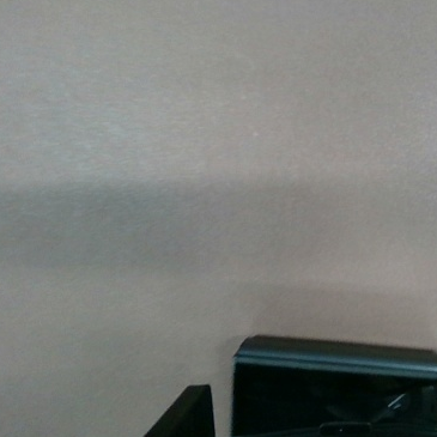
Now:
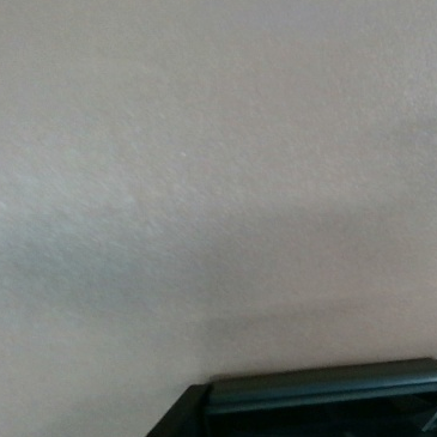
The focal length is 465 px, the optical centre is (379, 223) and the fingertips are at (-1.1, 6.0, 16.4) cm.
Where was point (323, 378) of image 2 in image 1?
[339, 350]
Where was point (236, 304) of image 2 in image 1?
[274, 273]
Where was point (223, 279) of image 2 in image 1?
[266, 248]
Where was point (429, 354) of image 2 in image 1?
[431, 348]
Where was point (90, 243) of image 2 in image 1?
[157, 196]
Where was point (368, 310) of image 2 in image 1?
[386, 300]
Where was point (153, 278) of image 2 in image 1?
[205, 235]
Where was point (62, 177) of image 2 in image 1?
[145, 133]
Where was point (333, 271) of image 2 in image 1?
[363, 260]
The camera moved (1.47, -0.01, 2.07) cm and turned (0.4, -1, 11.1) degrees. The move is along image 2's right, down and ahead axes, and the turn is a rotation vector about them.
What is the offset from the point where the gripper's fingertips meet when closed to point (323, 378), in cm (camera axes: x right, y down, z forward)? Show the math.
Match in image 1: (339, 350)
Lens distortion: small
Corrected for the turn = (339, 350) rotated by (-0.4, 1, -11.1) degrees = (373, 358)
Shift in x = 373 - 323 = 50 px
Pixels from centre = 373 - 379 = -6 px
Depth = (focal length × move right - pixels from centre × move ahead) / shift = (465 × 1.47 - (-6) × 2.07) / 50 = (683.55 - (-12.42)) / 50 = 695.97 / 50 = 13.9 cm
Right of the camera = (x - centre x) × depth / focal length = (323 - 379) × 13.9 / 465 = -1.7 cm
Down from the camera = (y - centre y) × depth / focal length = (378 - 223) × 13.9 / 465 = 4.6 cm
From the fingertips = (right, down, depth) - fingertips = (-1.7, 4.6, 13.9) - (-1.1, 6.0, 16.4) = (-0.6, -1.4, -2.5) cm
Is that point where the fingertips would close? maybe
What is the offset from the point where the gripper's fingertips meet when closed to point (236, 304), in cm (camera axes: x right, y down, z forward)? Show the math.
Match in image 1: (274, 273)
Lens distortion: small
Corrected for the turn = (274, 273) rotated by (-0.4, 1, -11.1) degrees = (294, 295)
Shift in x = 294 - 236 = 58 px
Pixels from centre = 294 - 379 = -85 px
Depth = (focal length × move right - pixels from centre × move ahead) / shift = (465 × 1.47 - (-85) × 2.07) / 58 = (683.55 - (-175.95)) / 58 = 859.5 / 58 = 14.8 cm
Right of the camera = (x - centre x) × depth / focal length = (236 - 379) × 14.8 / 465 = -4.6 cm
Down from the camera = (y - centre y) × depth / focal length = (304 - 223) × 14.8 / 465 = 2.6 cm
From the fingertips = (right, down, depth) - fingertips = (-4.6, 2.6, 14.8) - (-1.1, 6.0, 16.4) = (-3.5, -3.4, -1.6) cm
Is that point where the fingertips would close? no
